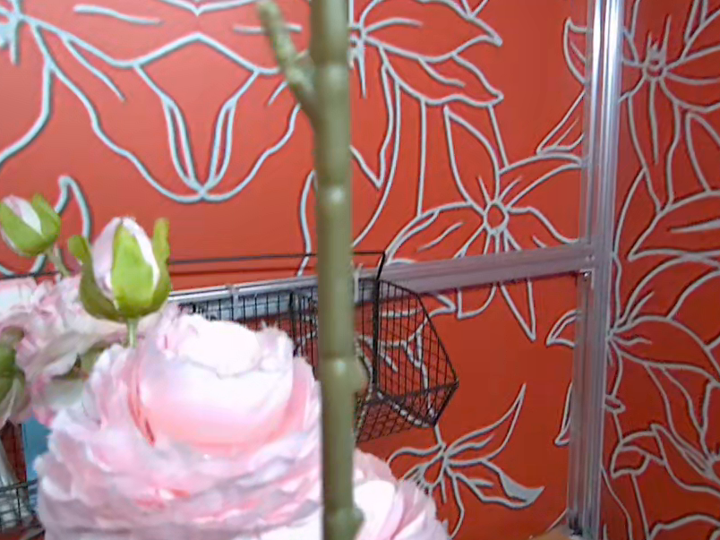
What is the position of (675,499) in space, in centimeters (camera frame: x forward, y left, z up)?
(86.1, -42.8, -28.9)

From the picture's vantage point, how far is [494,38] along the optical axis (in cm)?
77.9

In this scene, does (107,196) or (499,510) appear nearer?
(107,196)

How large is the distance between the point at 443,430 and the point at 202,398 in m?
0.744

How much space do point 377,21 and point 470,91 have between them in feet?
0.515

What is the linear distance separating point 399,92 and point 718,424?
560 millimetres

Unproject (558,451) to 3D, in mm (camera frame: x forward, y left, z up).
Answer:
(960, -304, -258)

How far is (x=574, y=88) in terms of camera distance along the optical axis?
863 mm

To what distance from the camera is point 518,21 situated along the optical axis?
0.795 metres

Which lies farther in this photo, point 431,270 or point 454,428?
point 454,428

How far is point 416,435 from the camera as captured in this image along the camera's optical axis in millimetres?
821

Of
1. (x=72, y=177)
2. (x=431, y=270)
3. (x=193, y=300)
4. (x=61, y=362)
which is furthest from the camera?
(x=431, y=270)

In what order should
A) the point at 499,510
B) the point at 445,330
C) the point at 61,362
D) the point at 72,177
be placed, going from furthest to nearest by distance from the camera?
the point at 499,510
the point at 445,330
the point at 72,177
the point at 61,362

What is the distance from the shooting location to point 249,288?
63.3 cm

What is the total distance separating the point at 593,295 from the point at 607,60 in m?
0.317

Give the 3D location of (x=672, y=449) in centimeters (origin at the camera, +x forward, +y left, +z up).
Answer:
(85.5, -42.2, -22.4)

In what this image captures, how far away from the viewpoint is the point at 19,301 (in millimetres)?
299

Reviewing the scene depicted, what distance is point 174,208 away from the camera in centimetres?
61.1

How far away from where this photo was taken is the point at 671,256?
82.6cm

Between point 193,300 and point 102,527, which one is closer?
point 102,527

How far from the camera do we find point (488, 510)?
2.960 feet

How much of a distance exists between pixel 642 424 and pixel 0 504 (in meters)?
0.806

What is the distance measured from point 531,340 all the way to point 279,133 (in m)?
0.476
